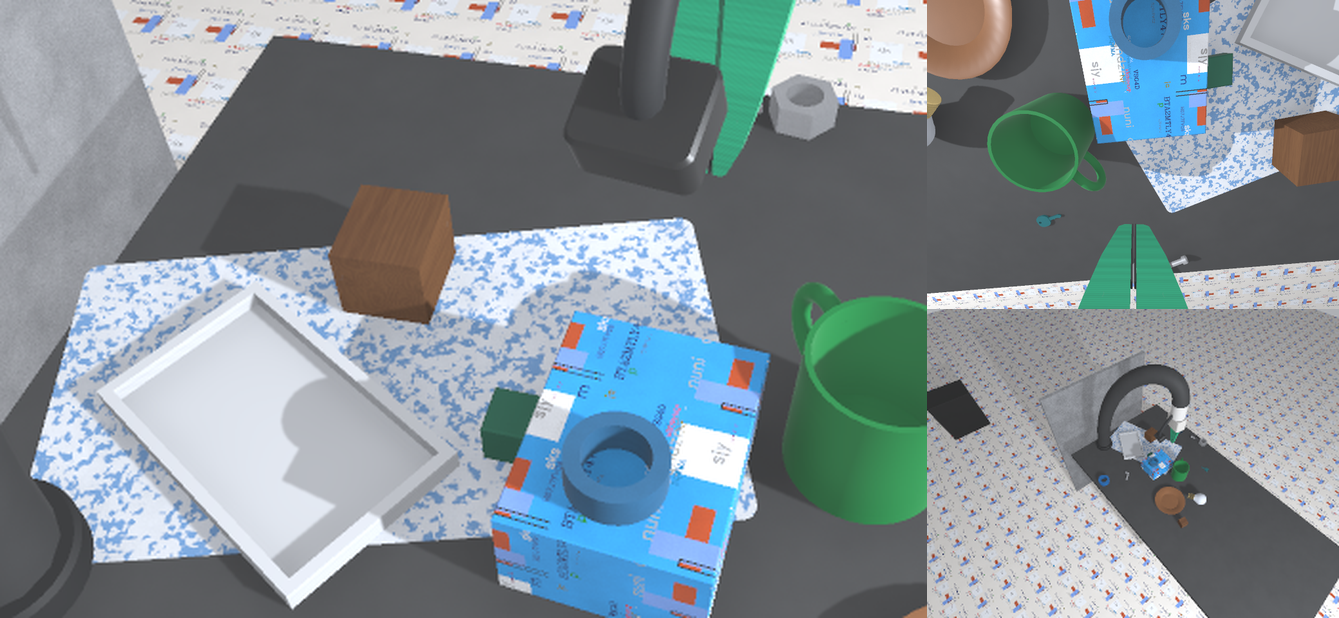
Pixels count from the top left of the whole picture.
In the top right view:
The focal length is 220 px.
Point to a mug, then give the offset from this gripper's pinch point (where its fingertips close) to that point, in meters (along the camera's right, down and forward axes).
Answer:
[1044,145], offset (-0.110, -0.044, 0.174)

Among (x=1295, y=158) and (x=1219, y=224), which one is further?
(x=1219, y=224)

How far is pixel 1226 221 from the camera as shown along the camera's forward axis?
1.051ft

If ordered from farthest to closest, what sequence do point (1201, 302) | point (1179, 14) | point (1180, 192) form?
point (1201, 302)
point (1180, 192)
point (1179, 14)

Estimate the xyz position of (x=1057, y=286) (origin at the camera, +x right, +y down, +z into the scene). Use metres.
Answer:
(-0.500, 0.874, 1.448)

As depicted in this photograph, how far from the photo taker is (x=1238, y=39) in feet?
0.70

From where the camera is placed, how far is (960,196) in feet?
1.03

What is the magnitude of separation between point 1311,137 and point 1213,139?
9.2 cm

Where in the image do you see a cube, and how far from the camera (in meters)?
[1219, 70], 0.206 meters

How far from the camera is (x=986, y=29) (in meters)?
0.22

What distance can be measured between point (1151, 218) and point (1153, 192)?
4.7 cm

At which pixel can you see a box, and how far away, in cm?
(1144,85), 17.9 cm

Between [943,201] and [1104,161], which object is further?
[943,201]

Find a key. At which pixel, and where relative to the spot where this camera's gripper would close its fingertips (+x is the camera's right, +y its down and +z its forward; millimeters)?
(1046, 219), offset (-129, 65, 228)

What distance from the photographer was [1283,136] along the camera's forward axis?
24.1 cm

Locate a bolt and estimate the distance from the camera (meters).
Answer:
[1179, 261], 0.347 meters

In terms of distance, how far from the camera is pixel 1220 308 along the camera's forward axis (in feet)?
4.92

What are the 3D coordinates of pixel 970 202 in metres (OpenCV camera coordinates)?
(-0.236, 0.070, 0.319)

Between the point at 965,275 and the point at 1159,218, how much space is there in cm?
36.5

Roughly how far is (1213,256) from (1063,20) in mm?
382

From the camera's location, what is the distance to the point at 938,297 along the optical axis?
60.38 inches

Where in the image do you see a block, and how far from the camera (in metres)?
(1307, 148), 0.214 metres

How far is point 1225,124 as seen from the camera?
25.7cm
